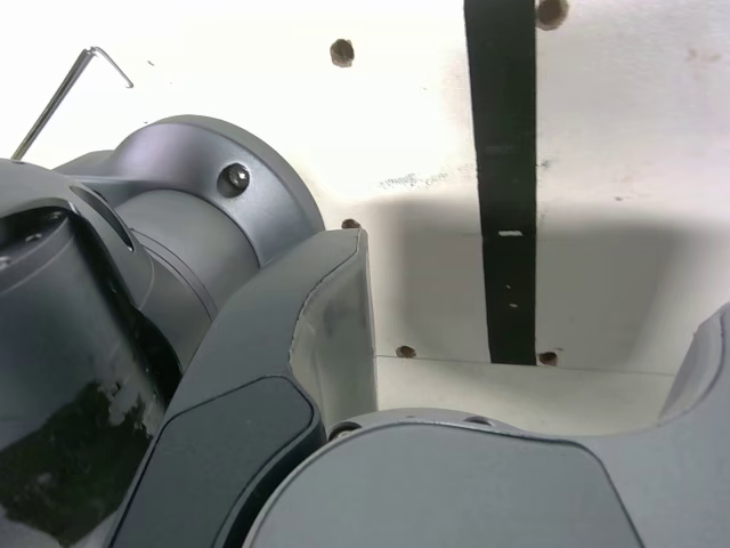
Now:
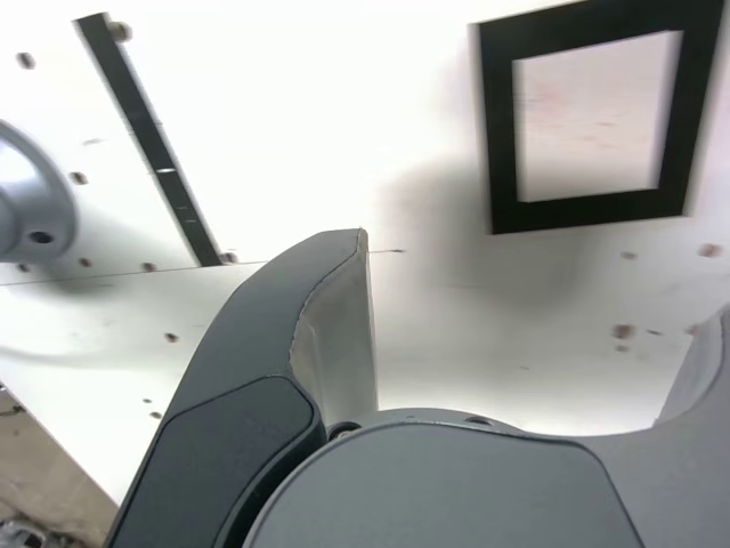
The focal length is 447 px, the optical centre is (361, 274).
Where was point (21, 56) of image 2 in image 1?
[338, 46]
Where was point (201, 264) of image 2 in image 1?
[495, 359]
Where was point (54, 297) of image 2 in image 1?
hidden
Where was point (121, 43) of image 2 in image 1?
[537, 32]
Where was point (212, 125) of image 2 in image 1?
[640, 176]
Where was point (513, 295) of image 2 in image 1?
out of view
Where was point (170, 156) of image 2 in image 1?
[530, 215]
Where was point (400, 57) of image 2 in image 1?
out of view
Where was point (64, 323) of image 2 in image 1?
hidden
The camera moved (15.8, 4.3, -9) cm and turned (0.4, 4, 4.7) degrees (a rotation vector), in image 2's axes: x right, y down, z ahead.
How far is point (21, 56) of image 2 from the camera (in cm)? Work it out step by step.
Match in image 1: (338, 46)
Lens distortion: small
Without the rotation = (338, 46) rotated by (-0.4, -4, -4.7) degrees = (288, 52)
Disparity in x = 288 - 21 = 267 px
Pixels from centre = 288 - 361 = -73 px
Depth = (focal length * move right - pixels from centre * move ahead) / disparity = (447 * 15.8 - (-73) * (-9)) / 267 = (7062.6 - 657) / 267 = 6405.6 / 267 = 24.0 cm
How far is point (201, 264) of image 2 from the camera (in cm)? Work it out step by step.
Match in image 1: (495, 359)
Lens distortion: small
Without the rotation = (495, 359) rotated by (-0.4, -4, -4.7) degrees = (468, 351)
Disparity in x = 468 - 201 = 267 px
Pixels from centre = 468 - 361 = 107 px
Depth = (focal length * move right - pixels from centre * move ahead) / disparity = (447 * 15.8 - 107 * (-9)) / 267 = (7062.6 - (-963)) / 267 = 8025.6 / 267 = 30.1 cm
